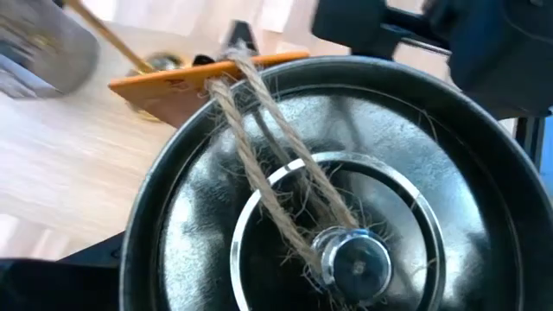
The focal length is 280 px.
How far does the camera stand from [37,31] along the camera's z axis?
0.202 meters

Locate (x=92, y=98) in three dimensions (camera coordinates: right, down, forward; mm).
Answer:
(-172, -55, 255)

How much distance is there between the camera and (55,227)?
0.229 metres

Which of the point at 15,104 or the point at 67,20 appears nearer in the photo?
the point at 67,20

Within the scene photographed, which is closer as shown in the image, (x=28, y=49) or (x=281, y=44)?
(x=28, y=49)

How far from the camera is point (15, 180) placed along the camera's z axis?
0.244 meters

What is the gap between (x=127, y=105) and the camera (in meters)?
0.250

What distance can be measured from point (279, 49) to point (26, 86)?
29.9 centimetres

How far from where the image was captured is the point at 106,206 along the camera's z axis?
9.06 inches

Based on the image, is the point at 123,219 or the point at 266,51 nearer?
the point at 123,219

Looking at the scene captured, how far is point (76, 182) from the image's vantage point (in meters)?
0.237

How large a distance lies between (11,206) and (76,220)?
6.4 centimetres

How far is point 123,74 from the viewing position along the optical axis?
0.846 feet

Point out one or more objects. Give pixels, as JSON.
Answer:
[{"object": "round holder", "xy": [346, 190]}]

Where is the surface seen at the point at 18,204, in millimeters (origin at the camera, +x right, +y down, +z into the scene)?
(-224, 40, 238)

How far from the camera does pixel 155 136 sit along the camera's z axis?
0.240 meters

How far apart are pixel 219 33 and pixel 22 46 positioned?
0.277 meters

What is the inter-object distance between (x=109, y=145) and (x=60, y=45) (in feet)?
0.282
